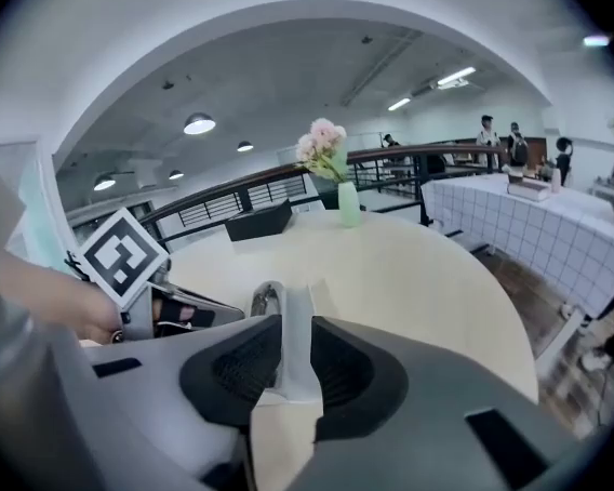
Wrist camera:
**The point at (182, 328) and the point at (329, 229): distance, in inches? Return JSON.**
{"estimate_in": 16.5}

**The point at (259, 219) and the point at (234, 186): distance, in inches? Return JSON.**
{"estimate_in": 21.1}

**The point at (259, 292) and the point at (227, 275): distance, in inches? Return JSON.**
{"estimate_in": 6.2}

